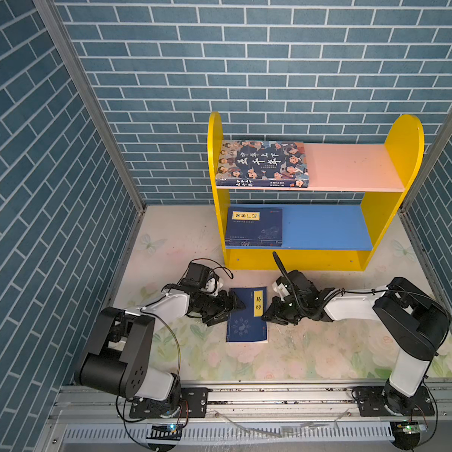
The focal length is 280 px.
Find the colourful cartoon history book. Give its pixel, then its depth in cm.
(242, 163), 73.6 cm
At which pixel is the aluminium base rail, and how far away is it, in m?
(280, 417), 0.735 m
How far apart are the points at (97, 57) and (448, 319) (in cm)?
112.4
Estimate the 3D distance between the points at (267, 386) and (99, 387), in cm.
48.3
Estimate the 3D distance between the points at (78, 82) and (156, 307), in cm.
77.4
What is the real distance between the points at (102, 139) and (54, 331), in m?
0.653
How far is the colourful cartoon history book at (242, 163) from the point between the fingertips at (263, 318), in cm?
49.3
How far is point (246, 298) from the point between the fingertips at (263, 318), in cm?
9.6
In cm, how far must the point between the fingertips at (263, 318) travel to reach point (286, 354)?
12.7
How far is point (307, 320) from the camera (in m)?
0.899
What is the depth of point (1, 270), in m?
0.600
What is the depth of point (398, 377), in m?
0.624
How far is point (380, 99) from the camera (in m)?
0.920
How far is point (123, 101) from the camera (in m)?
0.928
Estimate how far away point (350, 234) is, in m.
0.955
